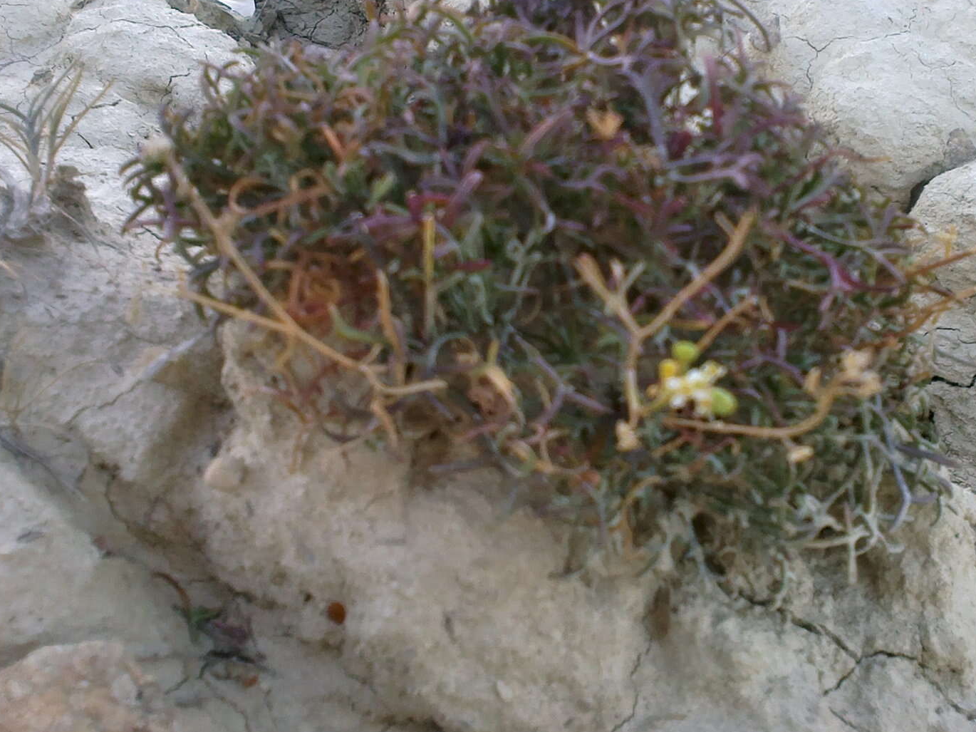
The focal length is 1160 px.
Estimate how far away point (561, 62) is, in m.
0.28
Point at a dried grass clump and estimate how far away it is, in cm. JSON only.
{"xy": [572, 255], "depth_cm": 27.4}
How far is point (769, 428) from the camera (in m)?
0.28
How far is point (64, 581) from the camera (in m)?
0.30
